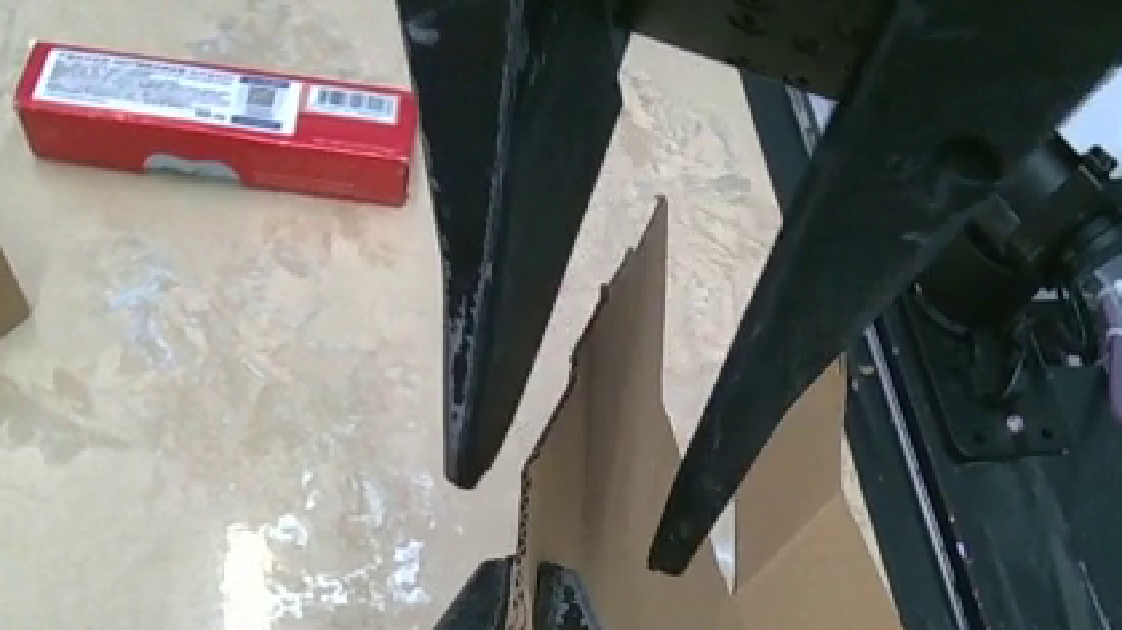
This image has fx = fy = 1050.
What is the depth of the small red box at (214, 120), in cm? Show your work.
Actual size ~ 5.3 cm
Opposite edges: (208, 173), (222, 67)
Apparent size = sqrt((222 - 208)**2 + (173 - 67)**2) = 107 px
Depth = focal length * actual size / apparent size = 1050 * 5.3 / 107 = 52.0 cm
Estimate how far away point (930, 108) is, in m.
0.104
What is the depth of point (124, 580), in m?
0.431
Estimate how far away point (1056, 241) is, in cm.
46.7
